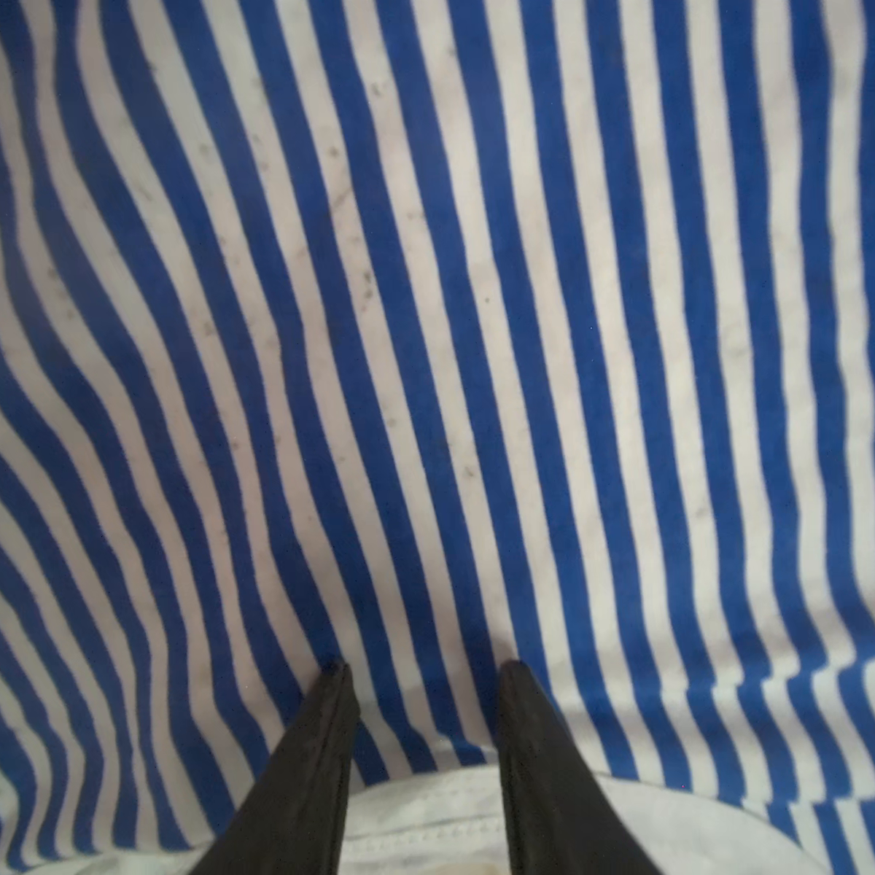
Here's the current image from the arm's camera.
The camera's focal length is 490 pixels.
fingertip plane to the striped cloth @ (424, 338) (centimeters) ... 1.3
